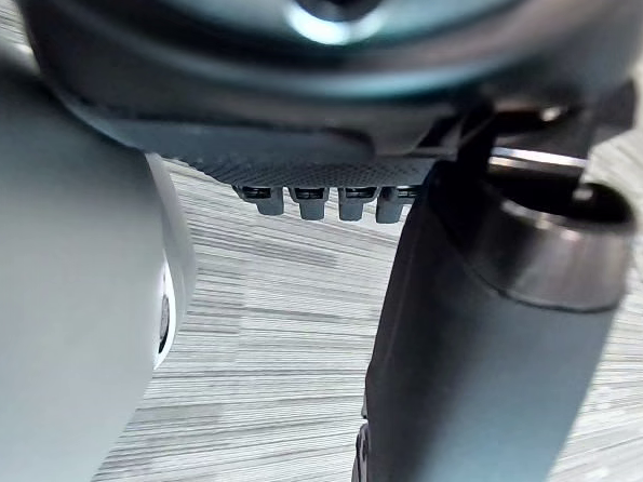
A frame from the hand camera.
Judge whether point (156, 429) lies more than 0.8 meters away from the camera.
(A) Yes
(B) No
(B) No

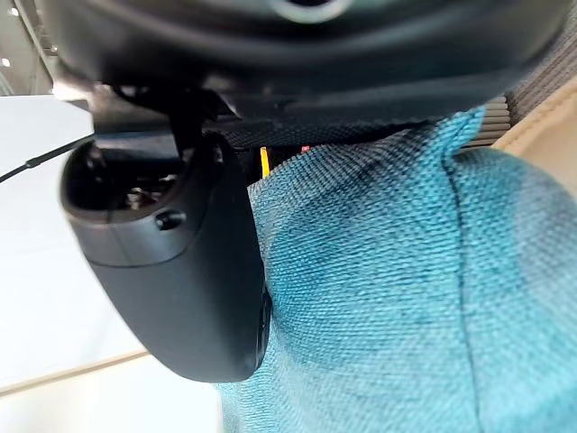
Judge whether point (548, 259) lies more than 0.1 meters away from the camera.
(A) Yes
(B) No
(B) No

